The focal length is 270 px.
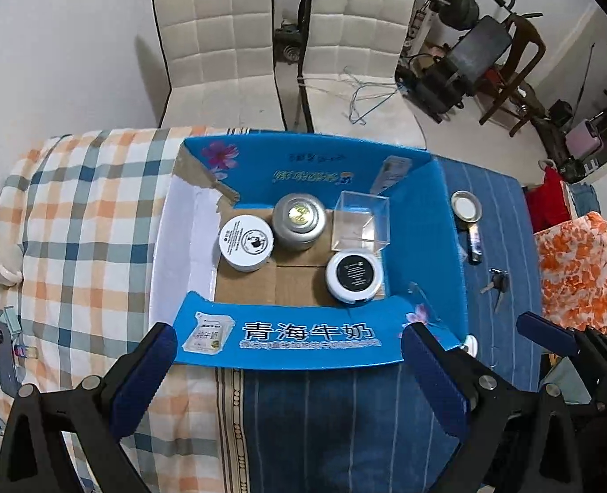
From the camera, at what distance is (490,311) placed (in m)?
0.38

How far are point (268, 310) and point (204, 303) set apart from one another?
81 millimetres

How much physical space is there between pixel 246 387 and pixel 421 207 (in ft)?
1.07

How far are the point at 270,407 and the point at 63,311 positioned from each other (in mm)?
355

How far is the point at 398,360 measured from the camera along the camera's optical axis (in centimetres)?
24.2

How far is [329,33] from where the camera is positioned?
0.73 m

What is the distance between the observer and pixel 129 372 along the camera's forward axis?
0.07 meters

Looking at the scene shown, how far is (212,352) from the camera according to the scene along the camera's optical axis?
238mm

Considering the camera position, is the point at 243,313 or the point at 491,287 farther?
the point at 491,287

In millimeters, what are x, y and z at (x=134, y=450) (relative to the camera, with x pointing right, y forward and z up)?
(-244, 256, -304)

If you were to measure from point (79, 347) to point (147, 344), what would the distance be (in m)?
0.37

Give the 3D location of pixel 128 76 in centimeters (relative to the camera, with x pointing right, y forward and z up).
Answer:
(-63.4, 69.4, 62.8)

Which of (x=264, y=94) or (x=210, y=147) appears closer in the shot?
(x=210, y=147)

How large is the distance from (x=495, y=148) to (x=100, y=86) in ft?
7.30

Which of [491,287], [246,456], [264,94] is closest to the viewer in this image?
[246,456]

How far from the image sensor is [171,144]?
15.57 inches

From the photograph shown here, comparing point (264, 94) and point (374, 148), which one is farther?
point (264, 94)

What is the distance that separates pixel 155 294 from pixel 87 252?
217 mm

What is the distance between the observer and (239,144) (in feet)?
0.97

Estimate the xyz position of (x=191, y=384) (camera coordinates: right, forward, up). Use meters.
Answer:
(-0.146, 0.303, -0.183)

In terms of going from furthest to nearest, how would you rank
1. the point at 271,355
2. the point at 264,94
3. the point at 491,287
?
the point at 264,94, the point at 491,287, the point at 271,355

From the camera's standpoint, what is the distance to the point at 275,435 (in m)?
0.30

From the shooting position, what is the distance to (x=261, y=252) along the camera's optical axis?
0.33 m
